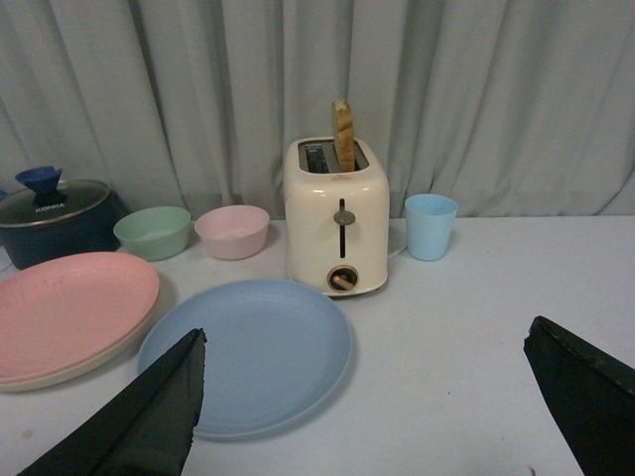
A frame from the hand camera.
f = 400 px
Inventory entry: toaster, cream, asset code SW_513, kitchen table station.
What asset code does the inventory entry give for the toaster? SW_513
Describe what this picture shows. A white tabletop holds a toaster with bread in it, plates, small bowls, a cup and a lidded pot in front of a grey curtain, with dark gripper fingers at the lower edges.
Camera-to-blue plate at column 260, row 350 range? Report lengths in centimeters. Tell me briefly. Roughly 44.4 centimetres from the viewpoint.
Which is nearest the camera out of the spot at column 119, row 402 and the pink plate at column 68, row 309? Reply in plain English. The spot at column 119, row 402, by the look of it.
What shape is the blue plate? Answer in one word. Round
